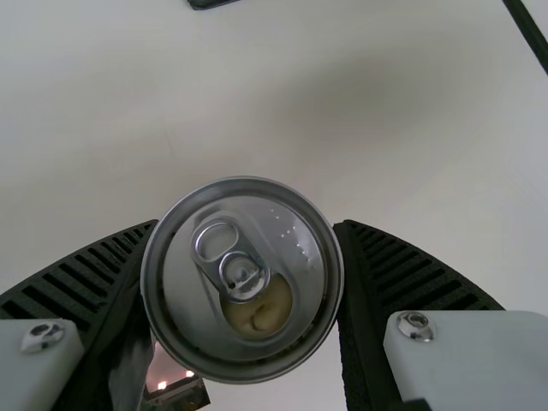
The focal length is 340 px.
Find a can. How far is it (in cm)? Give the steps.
Position in the image: (242, 271)
Edges: (214, 181), (272, 378)
Size in pixels = sqrt((272 - 214)^2 + (378 - 181)^2) = 205 px
Real size ≈ 5.9 cm
Depth = focal length * real size / size in pixels = 340 * 5.9 / 205 = 9.8 cm
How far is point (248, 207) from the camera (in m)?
0.104
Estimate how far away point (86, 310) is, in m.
0.078
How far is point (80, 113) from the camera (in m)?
0.274
